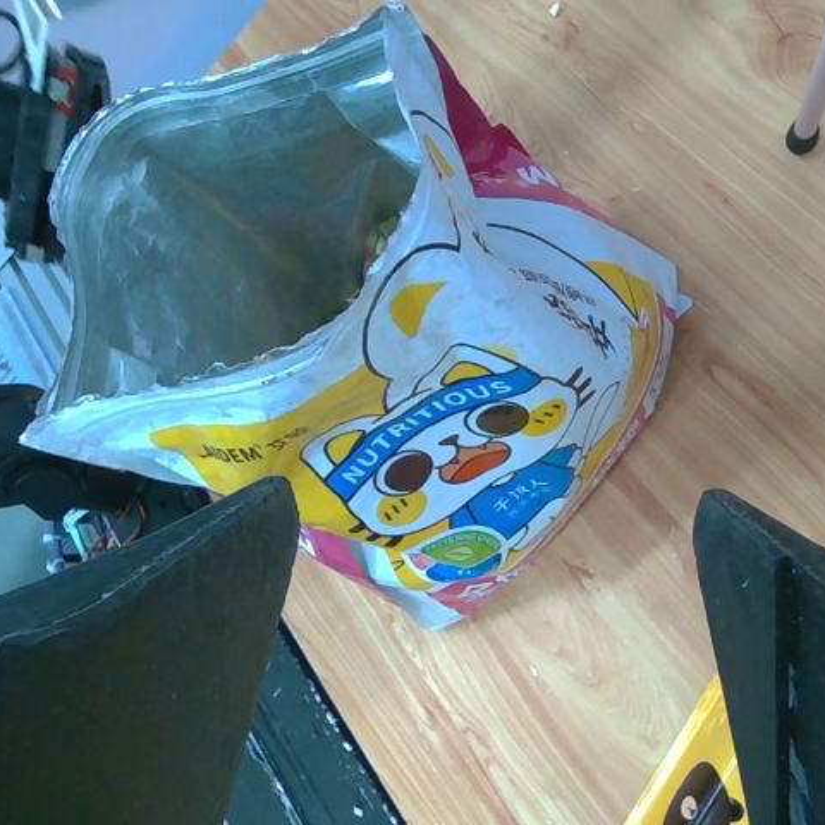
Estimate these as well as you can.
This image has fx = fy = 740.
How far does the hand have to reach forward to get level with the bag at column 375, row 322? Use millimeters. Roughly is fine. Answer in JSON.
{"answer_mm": 81}
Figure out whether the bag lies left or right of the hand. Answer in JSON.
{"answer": "left"}
